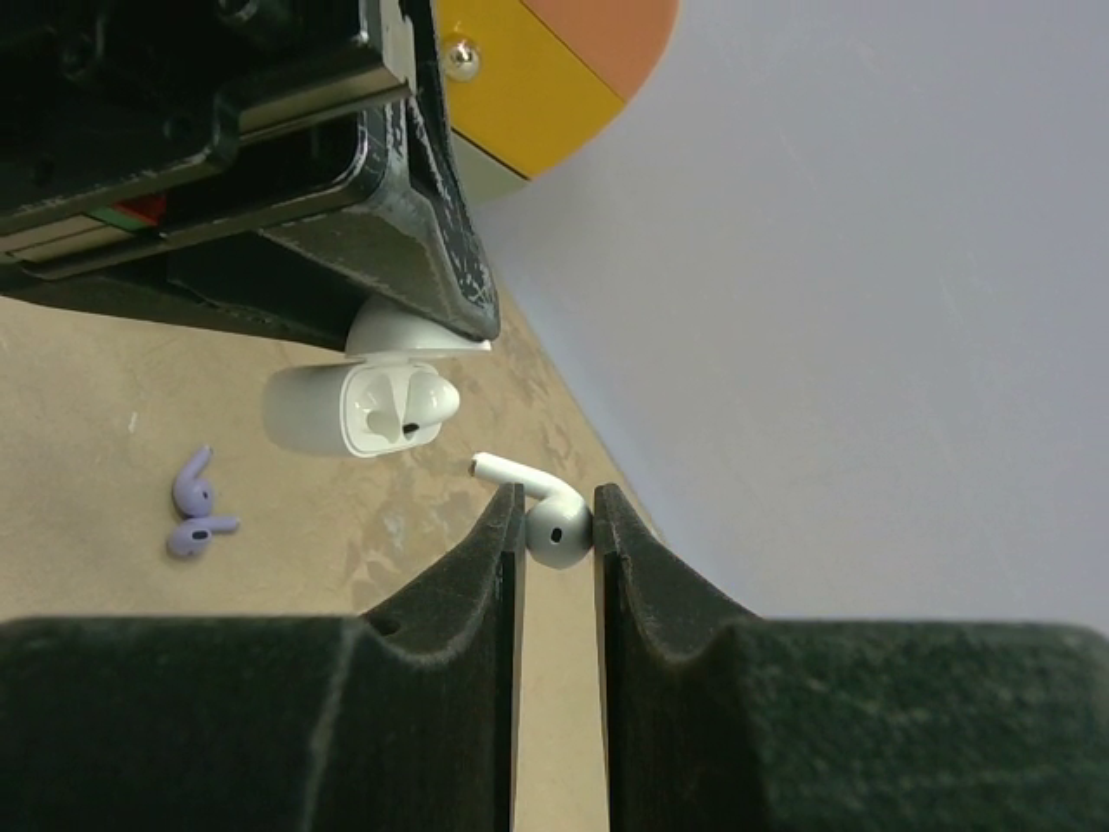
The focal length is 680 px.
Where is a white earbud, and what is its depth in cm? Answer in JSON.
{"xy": [560, 520], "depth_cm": 13.9}
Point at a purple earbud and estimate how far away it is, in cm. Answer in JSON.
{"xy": [194, 494], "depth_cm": 28.3}
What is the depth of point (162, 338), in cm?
30.9
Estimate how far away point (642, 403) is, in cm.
59.9
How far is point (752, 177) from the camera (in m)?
0.495
